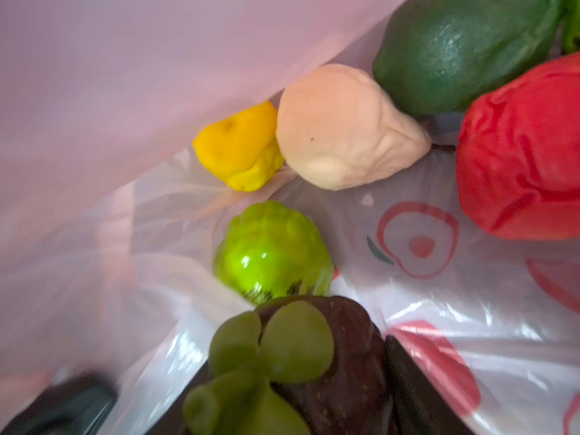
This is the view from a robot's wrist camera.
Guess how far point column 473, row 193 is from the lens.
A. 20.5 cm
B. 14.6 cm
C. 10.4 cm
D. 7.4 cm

C.

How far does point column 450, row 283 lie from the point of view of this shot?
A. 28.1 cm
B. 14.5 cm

B.

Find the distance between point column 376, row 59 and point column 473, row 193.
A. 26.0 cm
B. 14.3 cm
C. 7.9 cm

C.

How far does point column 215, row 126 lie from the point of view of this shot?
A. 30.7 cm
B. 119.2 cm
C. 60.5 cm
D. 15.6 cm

D.

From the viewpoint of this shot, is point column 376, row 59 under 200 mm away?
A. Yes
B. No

A.

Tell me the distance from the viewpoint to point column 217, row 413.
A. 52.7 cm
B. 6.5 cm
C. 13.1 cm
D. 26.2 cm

B.

